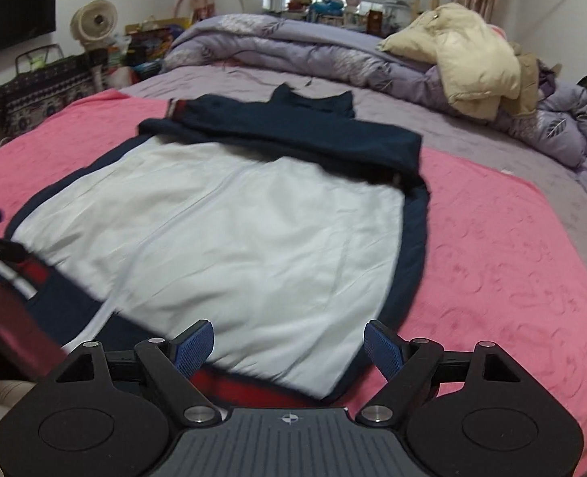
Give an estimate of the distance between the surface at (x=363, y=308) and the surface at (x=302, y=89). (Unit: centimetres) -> 77.4 centimetres
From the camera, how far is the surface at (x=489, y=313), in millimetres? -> 216 millimetres
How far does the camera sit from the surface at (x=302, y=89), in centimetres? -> 80.2 centimetres
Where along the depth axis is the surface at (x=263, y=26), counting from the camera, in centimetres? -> 92.5 centimetres
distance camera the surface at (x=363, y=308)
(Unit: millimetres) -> 194 millimetres
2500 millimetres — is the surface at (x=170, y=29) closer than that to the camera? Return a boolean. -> True
